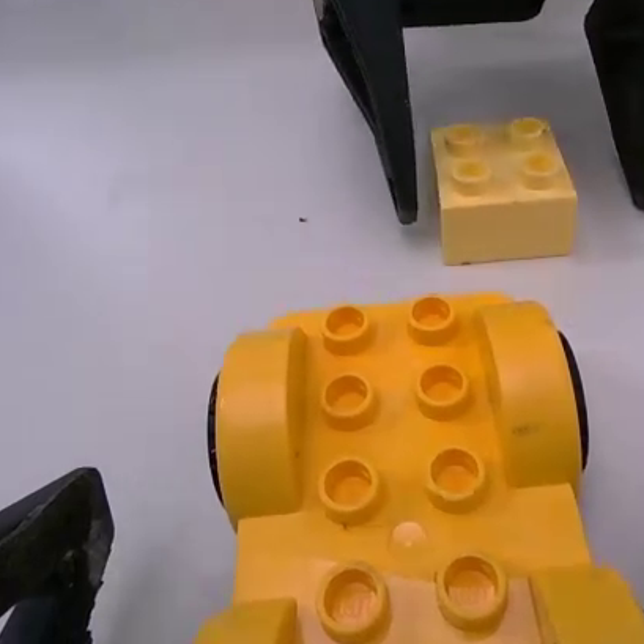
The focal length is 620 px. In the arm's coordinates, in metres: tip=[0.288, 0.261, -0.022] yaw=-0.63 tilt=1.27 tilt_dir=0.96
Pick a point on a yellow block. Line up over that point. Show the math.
Yellow block: pixel (405, 432)
Where the gripper would land: (406, 501)
Offset right in the picture ≈ 0.001 m
Offset up in the picture ≈ 0.013 m
Picture right, in the arm's axes = (cos(yaw), sin(yaw)) = (cos(-0.63), sin(-0.63)) = (0.808, -0.589)
Picture up, in the arm's axes = (-sin(yaw), cos(yaw)) = (0.589, 0.808)
Move = offset right × picture right + offset up × picture up = 0.001 × (0.808, -0.589) + 0.013 × (0.589, 0.808) = (0.008, 0.010) m
Goal = tip + move = (0.288, 0.261) + (0.008, 0.010) = (0.296, 0.271) m
Distance to move = √(0.008² + 0.010²) = 0.013 m
Lined up before the move (within 0.02 m)? 0.013 < 0.02, so yes
